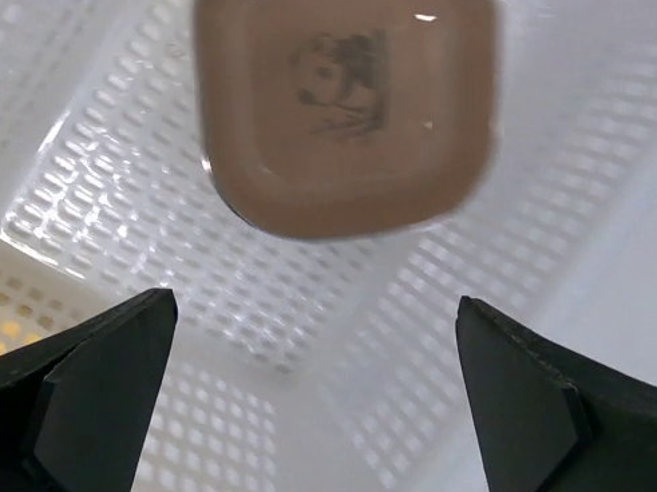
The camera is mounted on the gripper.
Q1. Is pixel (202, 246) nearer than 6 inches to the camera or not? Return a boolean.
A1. false

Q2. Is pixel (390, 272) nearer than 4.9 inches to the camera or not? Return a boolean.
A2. false

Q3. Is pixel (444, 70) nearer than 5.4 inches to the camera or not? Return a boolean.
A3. false

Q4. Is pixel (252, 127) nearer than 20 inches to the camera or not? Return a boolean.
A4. true

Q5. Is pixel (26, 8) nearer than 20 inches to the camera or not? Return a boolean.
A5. true

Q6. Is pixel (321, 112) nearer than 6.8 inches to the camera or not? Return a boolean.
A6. false

